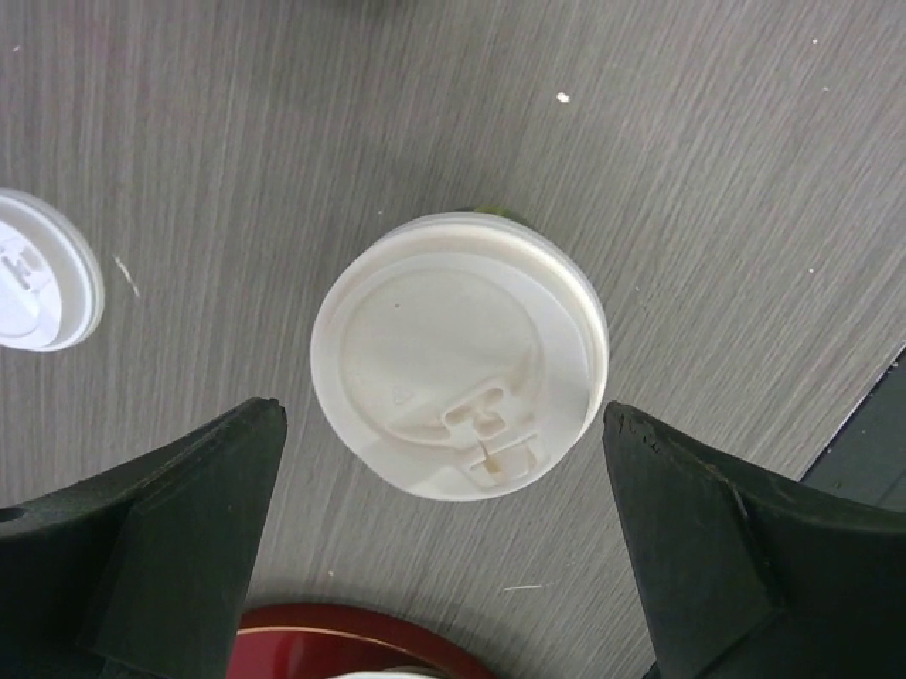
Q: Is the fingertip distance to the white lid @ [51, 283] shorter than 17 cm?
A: no
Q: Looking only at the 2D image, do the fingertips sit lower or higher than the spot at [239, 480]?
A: higher
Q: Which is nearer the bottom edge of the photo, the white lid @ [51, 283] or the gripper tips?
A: the gripper tips
